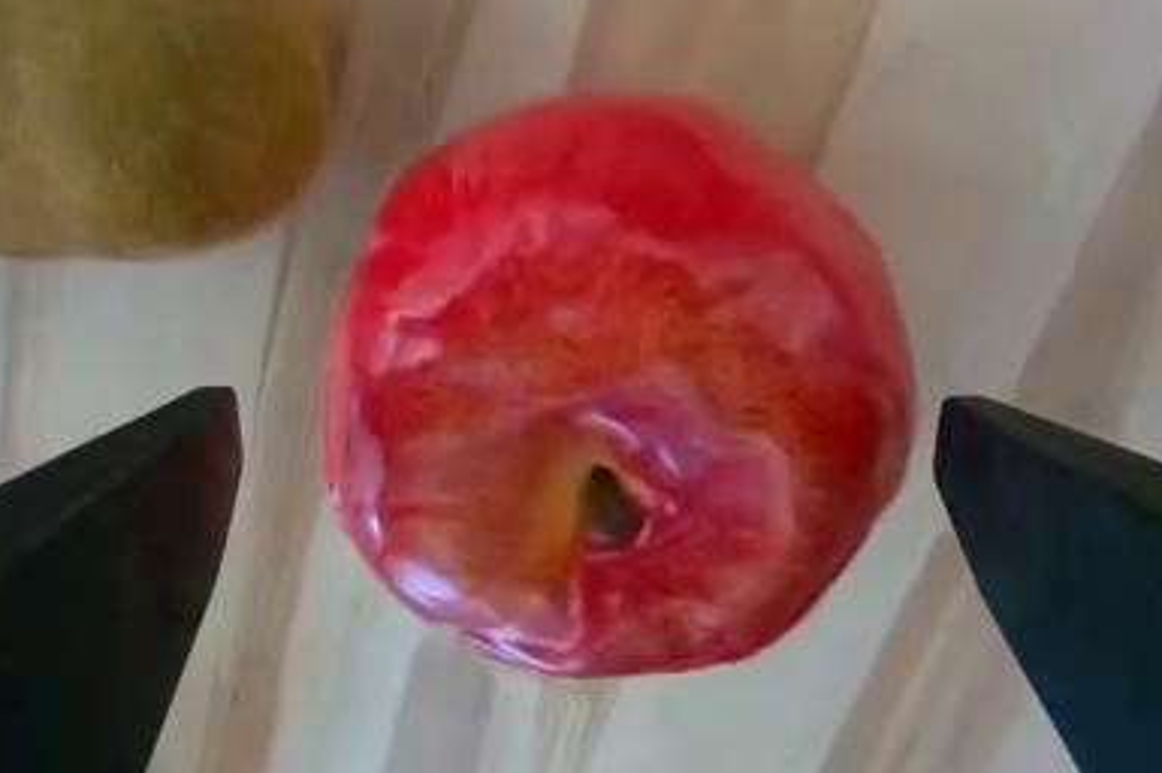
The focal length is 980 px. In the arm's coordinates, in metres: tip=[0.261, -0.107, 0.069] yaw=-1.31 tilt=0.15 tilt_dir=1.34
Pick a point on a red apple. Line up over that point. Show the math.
Red apple: at (620, 375)
Going straight down, the gripper lands at: (594, 433)
Error right in the image ~ 0.003 m
Error up in the image ~ 0.007 m
Image right, in the arm's axes = (cos(yaw), sin(yaw)) = (cos(-1.31), sin(-1.31)) = (0.258, -0.966)
Image up, in the arm's axes = (-sin(yaw), cos(yaw)) = (0.966, 0.258)
Move = error right * image right + error up * image up = 0.003 * (0.258, -0.966) + 0.007 * (0.966, 0.258) = (0.008, -0.001) m
New position = tip + move = (0.261, -0.107) + (0.008, -0.001) = (0.269, -0.108) m
Distance to move = sqrt(0.008**2 + (-0.001)**2) = 0.008 m
Lined up before the move (within 0.02 m)? 0.008 < 0.02, so yes
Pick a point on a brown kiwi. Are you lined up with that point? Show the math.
Brown kiwi: at (70, 70)
Going straight down, the gripper lands at: (594, 433)
Error right in the image ~ -0.069 m
Error up in the image ~ 0.038 m
Image right, in the arm's axes = (cos(yaw), sin(yaw)) = (cos(-1.31), sin(-1.31)) = (0.258, -0.966)
Image up, in the arm's axes = (-sin(yaw), cos(yaw)) = (0.966, 0.258)
Move = error right * image right + error up * image up = -0.069 * (0.258, -0.966) + 0.038 * (0.966, 0.258) = (0.019, 0.076) m
New position = tip + move = (0.261, -0.107) + (0.019, 0.076) = (0.280, -0.031) m
Distance to move = sqrt(0.019**2 + 0.076**2) = 0.078 m
Lined up (within 0.02 m)? 0.078 >= 0.02, so no
